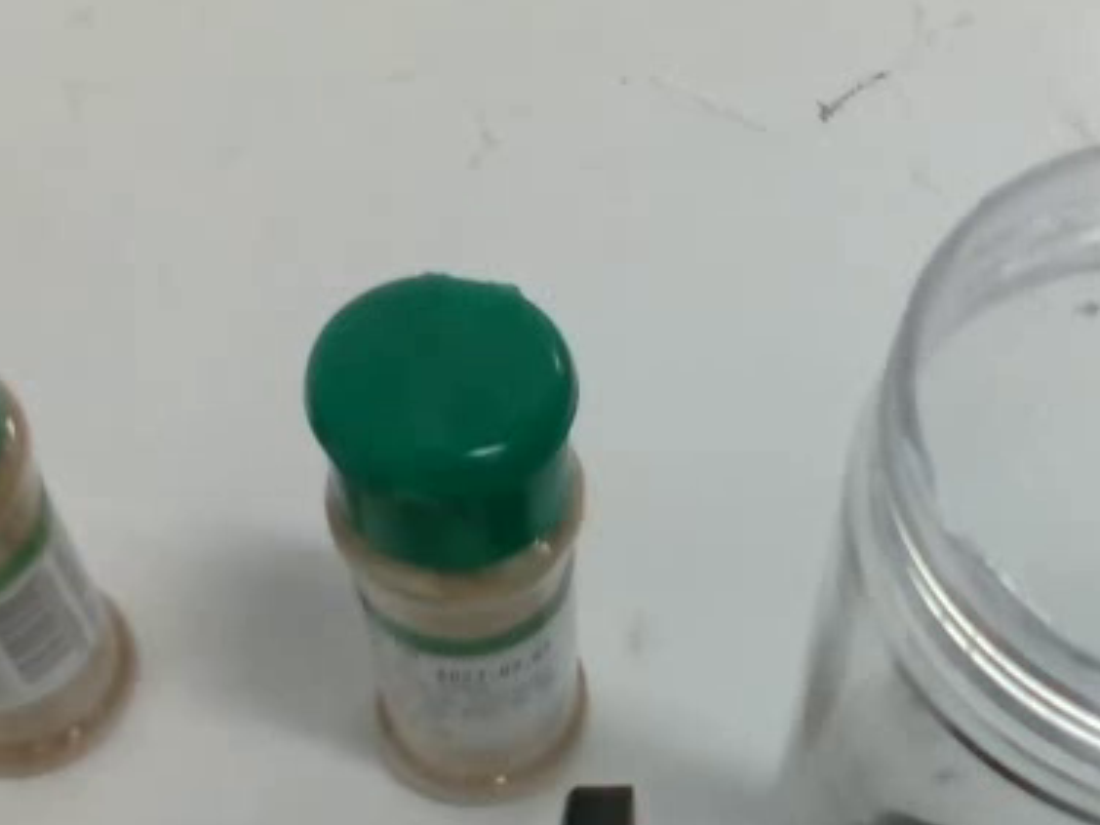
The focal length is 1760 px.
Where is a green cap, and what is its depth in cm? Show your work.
Location: (440, 375)
Endpoints: (440, 276), (440, 569)
Size in pixels = 569 − 276 = 293 px
Physical size ≈ 4.0 cm
Distance from the camera = focal length × physical size ÷ size in pixels = 1760 × 4.0 ÷ 293 = 24.0 cm
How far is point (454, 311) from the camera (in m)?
0.241
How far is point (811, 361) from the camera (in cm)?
36.9
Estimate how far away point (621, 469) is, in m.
0.353
